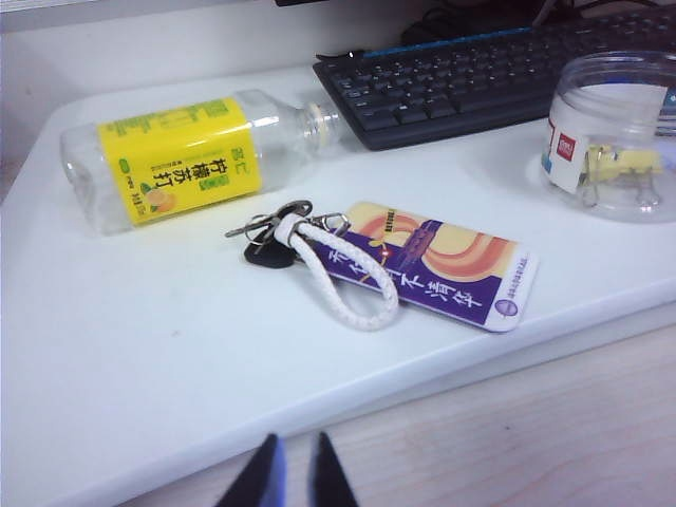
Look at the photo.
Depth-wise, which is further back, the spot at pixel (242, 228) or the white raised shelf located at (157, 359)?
The spot at pixel (242, 228)
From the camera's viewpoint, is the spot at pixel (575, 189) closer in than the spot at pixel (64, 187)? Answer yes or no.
Yes
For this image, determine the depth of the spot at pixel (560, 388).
About 26.2 cm
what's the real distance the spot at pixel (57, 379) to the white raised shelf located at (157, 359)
About 4.4 cm
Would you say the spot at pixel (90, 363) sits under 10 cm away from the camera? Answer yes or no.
No
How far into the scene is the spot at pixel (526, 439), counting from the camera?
About 23.9 cm
